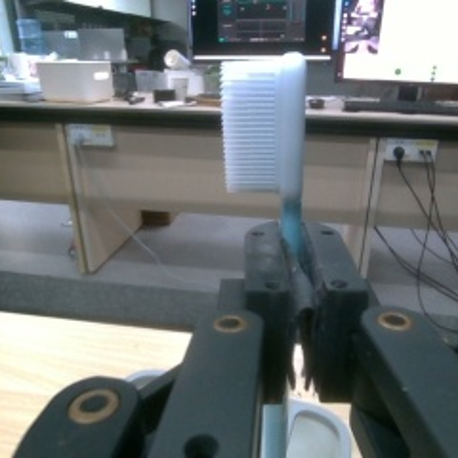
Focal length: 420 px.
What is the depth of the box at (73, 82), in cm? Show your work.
Physical size ≈ 24.8 cm
Edge pixels: (41, 82), (111, 82)
Size in pixels = 111 − 41 = 70 px
Depth = focal length × physical size / size in pixels = 420 × 24.8 / 70 = 148.8 cm
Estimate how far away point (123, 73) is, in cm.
169.2
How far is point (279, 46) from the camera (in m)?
1.719
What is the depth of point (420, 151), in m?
1.421
